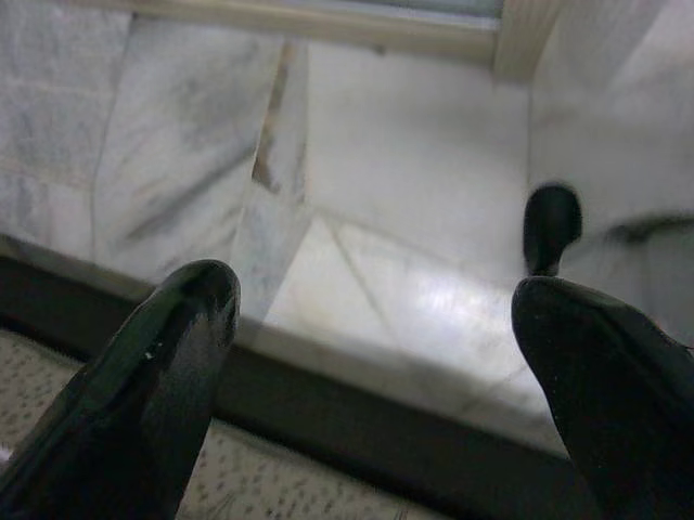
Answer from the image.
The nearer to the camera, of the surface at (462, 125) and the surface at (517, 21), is the surface at (517, 21).
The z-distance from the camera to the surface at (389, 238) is 25.2 inches.
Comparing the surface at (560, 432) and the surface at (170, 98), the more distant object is the surface at (170, 98).
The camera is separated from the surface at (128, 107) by 29.3 inches.
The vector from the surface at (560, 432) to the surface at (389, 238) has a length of 22.0 inches.
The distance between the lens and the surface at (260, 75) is 26.2 inches.
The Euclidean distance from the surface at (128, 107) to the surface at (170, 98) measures 3.5 inches.
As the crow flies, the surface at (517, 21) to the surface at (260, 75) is 14.4 inches.
